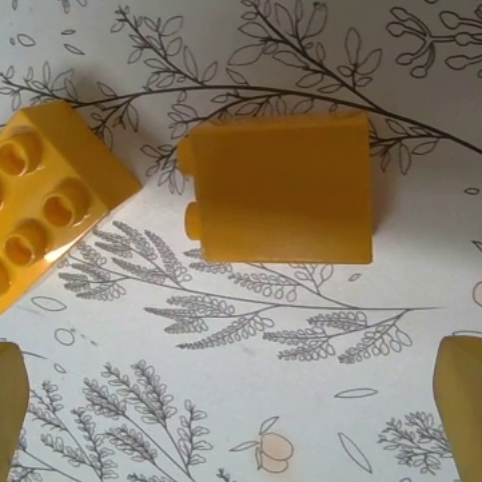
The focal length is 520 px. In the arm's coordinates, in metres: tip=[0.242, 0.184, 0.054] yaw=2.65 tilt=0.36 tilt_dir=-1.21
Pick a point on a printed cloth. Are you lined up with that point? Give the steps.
Printed cloth: at (434, 6)
Going straight down, the gripper lands at: (274, 270)
Offset right in the image ≈ 0.035 m
Offset up in the image ≈ 0.064 m
Image right, in the arm's axes = (cos(yaw), sin(yaw)) = (cos(2.65), sin(2.65)) = (-0.882, 0.472)
Image up, in the arm's axes = (-sin(yaw), cos(yaw)) = (-0.472, -0.882)
Move = offset right × image right + offset up × image up = 0.035 × (-0.882, 0.472) + 0.064 × (-0.472, -0.882) = (-0.061, -0.040) m
Goal = tip + move = (0.242, 0.184) + (-0.061, -0.040) = (0.181, 0.144) m
Length of the move = √((-0.061)² + (-0.040)²) = 0.073 m
Lined up (within 0.02 m)? 0.073 ≥ 0.02, so no
